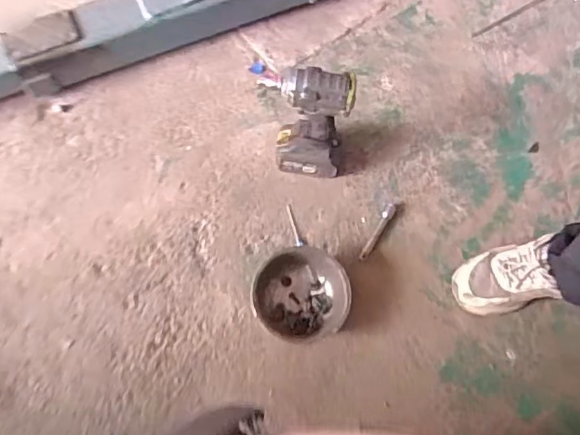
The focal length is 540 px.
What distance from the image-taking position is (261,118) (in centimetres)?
112.8

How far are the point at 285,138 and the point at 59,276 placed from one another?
1.589ft

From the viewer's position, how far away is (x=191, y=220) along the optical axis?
1.030m

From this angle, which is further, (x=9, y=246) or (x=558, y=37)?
(x=558, y=37)

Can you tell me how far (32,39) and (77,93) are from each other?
0.138 m

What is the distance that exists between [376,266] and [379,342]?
140 millimetres

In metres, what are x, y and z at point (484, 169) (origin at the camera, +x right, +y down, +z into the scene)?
(0.400, -0.099, 1.115)

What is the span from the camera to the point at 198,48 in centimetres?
116.3

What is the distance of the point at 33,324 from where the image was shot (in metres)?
0.949

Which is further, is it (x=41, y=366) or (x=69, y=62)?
(x=69, y=62)

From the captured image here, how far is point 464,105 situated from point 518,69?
0.521 ft

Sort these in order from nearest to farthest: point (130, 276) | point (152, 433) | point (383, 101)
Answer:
point (152, 433) < point (130, 276) < point (383, 101)

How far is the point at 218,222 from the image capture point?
1.034m

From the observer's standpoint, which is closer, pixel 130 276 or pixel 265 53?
pixel 130 276

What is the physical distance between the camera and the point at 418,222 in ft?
3.433

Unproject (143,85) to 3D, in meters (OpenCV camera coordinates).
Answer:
(-0.304, -0.274, 1.127)

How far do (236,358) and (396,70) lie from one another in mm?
706

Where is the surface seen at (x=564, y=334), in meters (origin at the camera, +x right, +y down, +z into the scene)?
(0.491, 0.210, 0.969)

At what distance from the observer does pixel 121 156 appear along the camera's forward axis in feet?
3.529

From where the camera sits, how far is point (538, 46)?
1225 mm

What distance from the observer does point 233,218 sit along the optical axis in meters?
1.039

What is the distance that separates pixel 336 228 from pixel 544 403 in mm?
470

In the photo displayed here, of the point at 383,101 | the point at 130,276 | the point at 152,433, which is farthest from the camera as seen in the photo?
the point at 383,101
